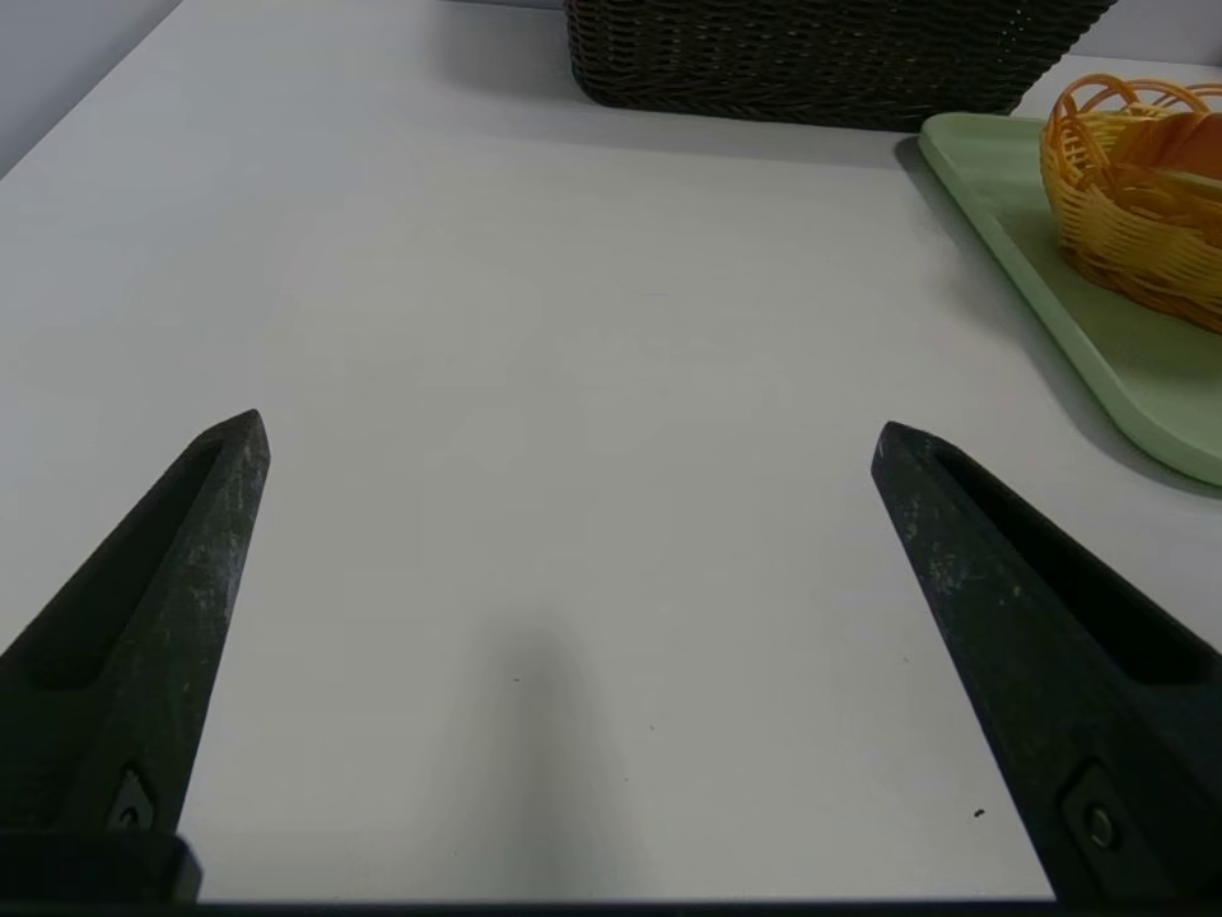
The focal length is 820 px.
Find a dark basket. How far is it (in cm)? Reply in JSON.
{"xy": [820, 61], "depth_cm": 40.6}
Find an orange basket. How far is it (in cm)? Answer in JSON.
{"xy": [1199, 250], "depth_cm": 29.7}
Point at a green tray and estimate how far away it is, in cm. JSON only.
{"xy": [1211, 399], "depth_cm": 28.5}
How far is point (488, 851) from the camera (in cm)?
16.6
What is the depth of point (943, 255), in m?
0.349
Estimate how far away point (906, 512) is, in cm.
11.6
